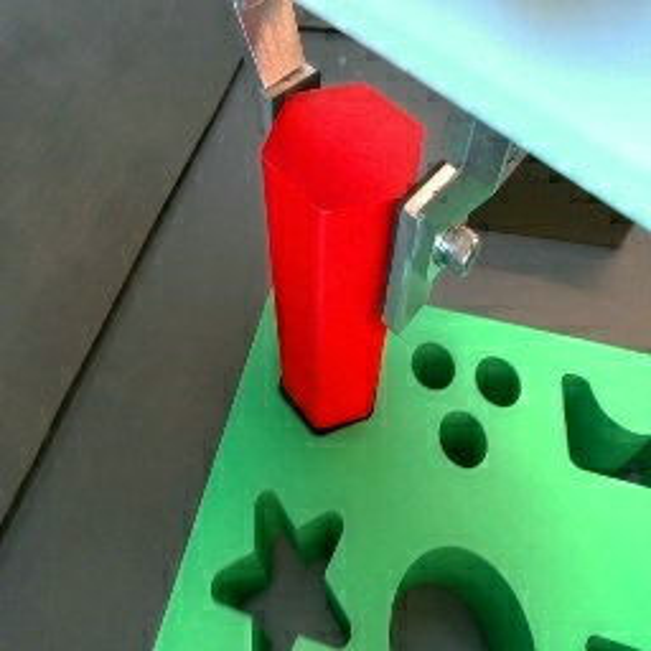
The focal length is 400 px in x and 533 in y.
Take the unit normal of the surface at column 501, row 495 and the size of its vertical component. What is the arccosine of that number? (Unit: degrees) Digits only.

0

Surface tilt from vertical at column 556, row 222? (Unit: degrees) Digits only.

1

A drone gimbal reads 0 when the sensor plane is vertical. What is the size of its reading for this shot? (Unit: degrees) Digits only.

52

